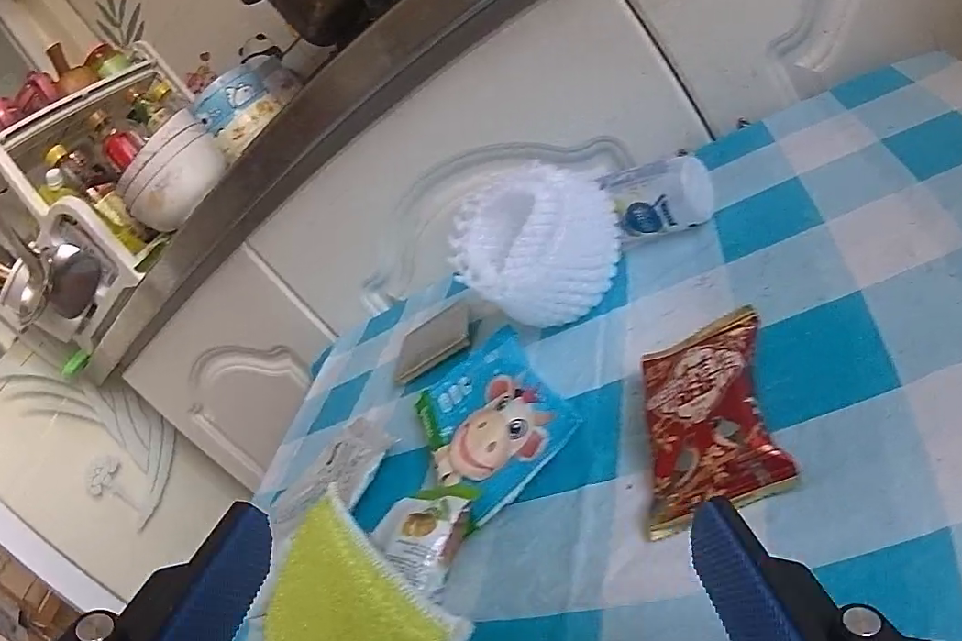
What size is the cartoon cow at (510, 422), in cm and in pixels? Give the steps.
Actual span ≈ 5.1 cm
Endpoints: (470, 480), (534, 389)
Span in the image = sqrt((534 - 470)^2 + (480 - 389)^2) = 111 px
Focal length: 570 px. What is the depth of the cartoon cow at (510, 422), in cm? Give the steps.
Depth = focal length * actual span / span in the image = 570 * 5.1 / 111 = 26.2 cm
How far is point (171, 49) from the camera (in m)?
0.898
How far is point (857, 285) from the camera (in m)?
0.194
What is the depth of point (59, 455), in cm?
67.5
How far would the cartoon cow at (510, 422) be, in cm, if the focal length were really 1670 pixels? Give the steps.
Depth = focal length * actual span / span in the image = 1670 * 5.1 / 111 = 76.7 cm
